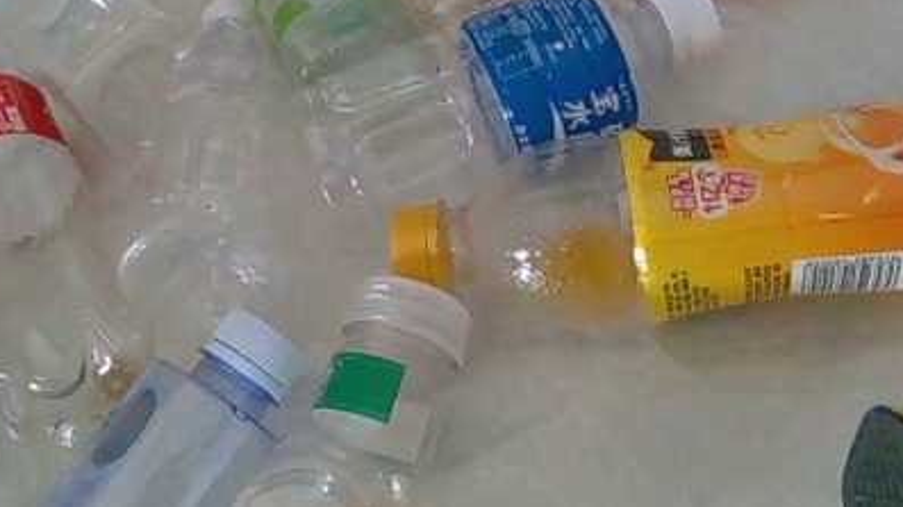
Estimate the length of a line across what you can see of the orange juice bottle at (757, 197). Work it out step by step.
Physical span ≈ 5.3 cm
Opposite edges: (750, 126), (767, 298)
Span in the image = √((767 − 750)² + (298 − 126)²) = 173 px
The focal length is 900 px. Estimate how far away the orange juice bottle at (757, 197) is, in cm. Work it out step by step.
Depth = focal length × physical span / span in the image = 900 × 5.3 / 173 = 27.6 cm
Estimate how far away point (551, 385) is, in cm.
30.4
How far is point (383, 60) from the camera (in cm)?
34.1
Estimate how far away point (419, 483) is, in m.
0.292
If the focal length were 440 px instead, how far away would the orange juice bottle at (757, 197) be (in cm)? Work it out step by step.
Depth = focal length × physical span / span in the image = 440 × 5.3 / 173 = 13.5 cm
